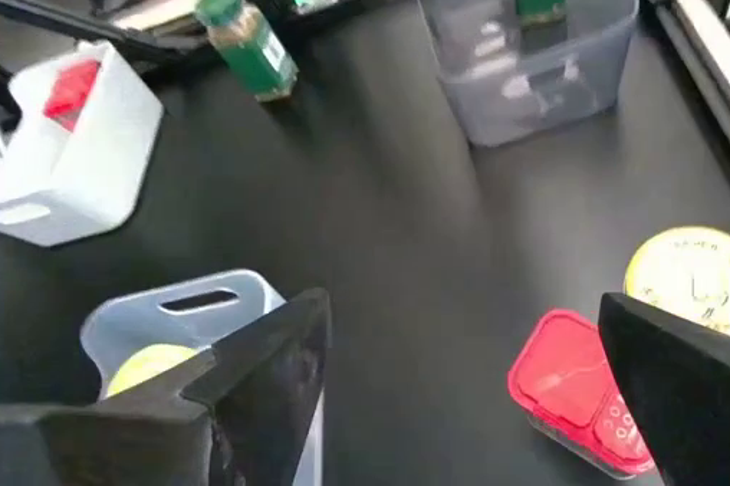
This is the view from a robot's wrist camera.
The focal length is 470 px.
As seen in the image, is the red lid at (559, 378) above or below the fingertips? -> below
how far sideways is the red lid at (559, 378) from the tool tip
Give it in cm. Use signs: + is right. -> +4.8
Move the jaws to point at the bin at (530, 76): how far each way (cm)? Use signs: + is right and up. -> [+6.2, +4.2]
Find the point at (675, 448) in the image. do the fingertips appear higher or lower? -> higher
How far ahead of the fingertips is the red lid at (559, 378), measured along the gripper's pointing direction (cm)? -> 6.9
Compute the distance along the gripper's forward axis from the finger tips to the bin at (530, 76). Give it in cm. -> 24.0
